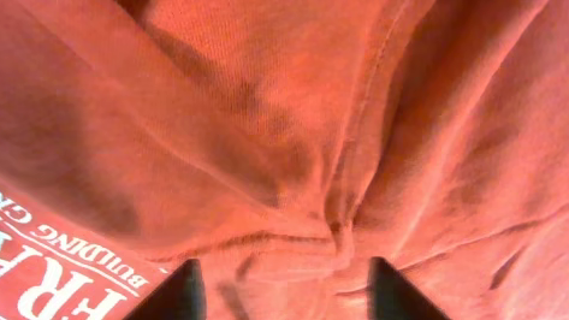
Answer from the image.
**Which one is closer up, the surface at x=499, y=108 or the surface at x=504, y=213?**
surface at x=499, y=108

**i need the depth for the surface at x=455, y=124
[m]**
0.143

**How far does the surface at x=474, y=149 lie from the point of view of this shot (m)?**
0.151

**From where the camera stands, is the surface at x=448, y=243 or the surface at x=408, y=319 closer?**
surface at x=408, y=319

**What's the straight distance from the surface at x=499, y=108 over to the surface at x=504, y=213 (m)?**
0.051

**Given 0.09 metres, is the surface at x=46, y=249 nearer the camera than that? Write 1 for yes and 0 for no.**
0

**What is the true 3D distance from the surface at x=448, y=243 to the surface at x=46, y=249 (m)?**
0.165

